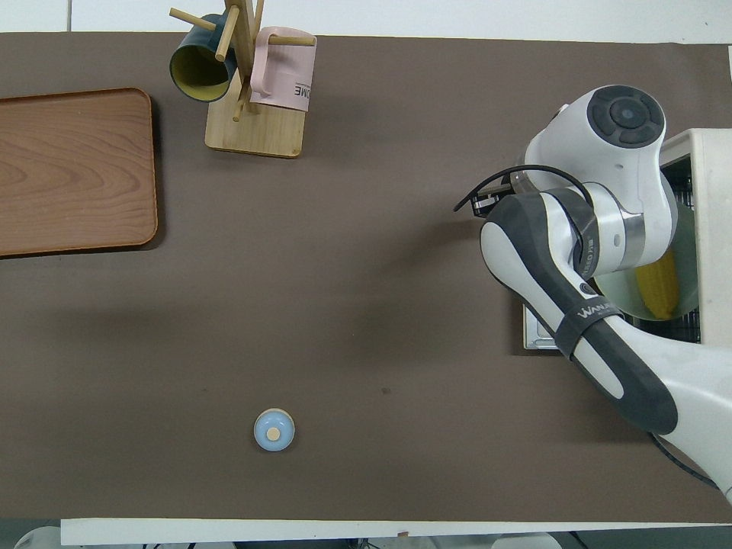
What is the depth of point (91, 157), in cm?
85.7
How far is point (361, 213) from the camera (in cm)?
86.0
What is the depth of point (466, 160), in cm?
87.6
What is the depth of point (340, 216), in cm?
86.1
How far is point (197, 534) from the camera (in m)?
0.82
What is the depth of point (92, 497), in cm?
81.7
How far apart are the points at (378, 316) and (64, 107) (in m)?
0.63
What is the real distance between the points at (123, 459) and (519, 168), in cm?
71.0
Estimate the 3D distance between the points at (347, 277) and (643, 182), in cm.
44.8
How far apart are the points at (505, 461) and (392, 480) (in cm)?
18.3
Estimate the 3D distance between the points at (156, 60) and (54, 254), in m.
0.37
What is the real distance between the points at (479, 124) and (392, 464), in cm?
58.0
